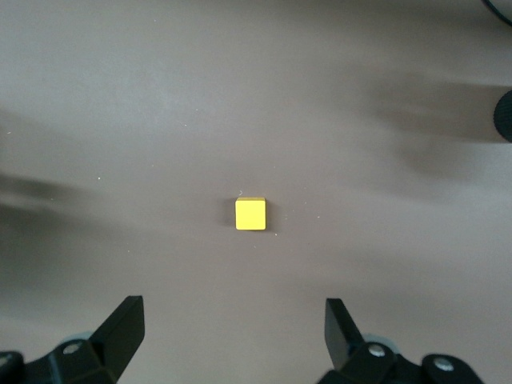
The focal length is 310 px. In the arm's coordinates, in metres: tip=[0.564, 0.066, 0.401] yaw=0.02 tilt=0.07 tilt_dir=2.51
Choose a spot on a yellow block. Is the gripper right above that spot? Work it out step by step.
Yellow block: at (250, 208)
Spot straight below the gripper: (261, 213)
Error right in the picture ~ -0.019 m
Error up in the picture ~ 0.009 m
Picture right, in the arm's axes = (cos(yaw), sin(yaw)) = (cos(0.02), sin(0.02)) = (1.000, 0.020)
Picture up, in the arm's axes = (-sin(yaw), cos(yaw)) = (-0.020, 1.000)
Move = error right * picture right + error up * picture up = -0.019 * (1.000, 0.020) + 0.009 * (-0.020, 1.000) = (-0.019, 0.009) m
Goal = tip + move = (0.564, 0.066) + (-0.019, 0.009) = (0.545, 0.075) m
Distance to move = sqrt((-0.019)**2 + 0.009**2) = 0.021 m
Lined up (within 0.02 m)? 0.021 >= 0.02, so no
